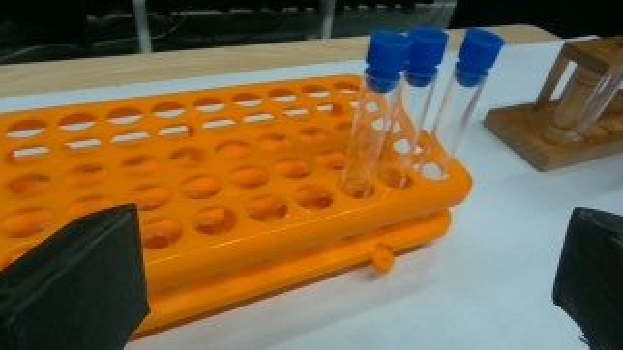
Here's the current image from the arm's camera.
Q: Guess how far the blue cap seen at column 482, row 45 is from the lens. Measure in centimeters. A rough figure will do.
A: 17
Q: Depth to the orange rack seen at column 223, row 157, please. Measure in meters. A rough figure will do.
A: 0.20
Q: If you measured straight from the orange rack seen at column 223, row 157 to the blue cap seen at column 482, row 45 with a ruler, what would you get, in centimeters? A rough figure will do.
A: 12
